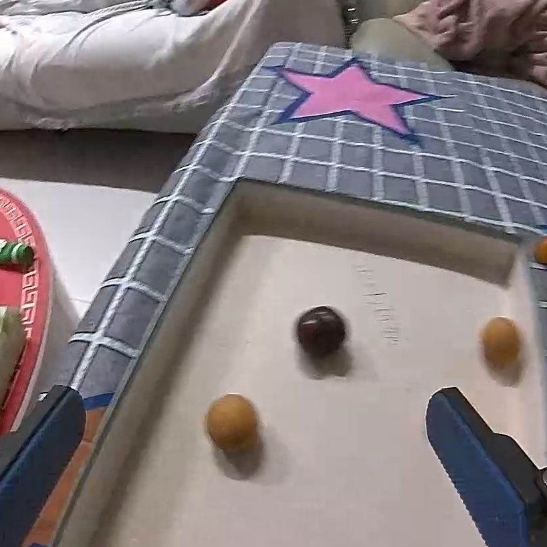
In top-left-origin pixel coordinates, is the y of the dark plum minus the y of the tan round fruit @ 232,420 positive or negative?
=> Negative.
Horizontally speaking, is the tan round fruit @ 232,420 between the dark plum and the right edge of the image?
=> No.
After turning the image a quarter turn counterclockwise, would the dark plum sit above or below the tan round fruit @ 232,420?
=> Above.
